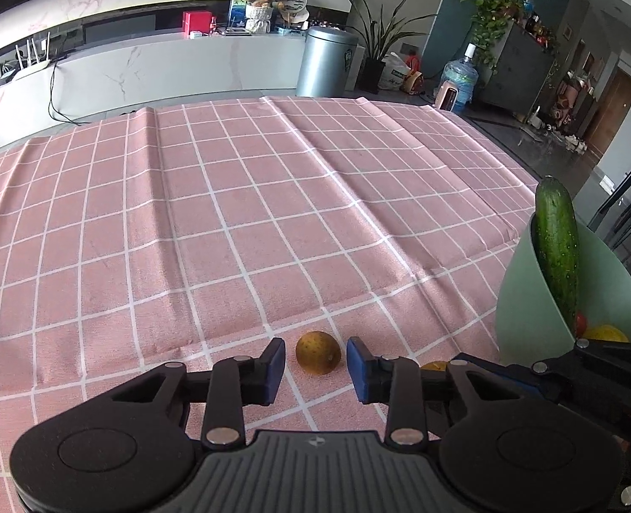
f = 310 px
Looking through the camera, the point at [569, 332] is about 11.9 cm away.
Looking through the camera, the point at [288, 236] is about 23.7 cm away.
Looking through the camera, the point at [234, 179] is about 27.2 cm away.
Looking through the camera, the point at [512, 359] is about 17.2 cm away.
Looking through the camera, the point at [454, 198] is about 33.2 cm away.
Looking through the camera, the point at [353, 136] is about 38.0 cm away.
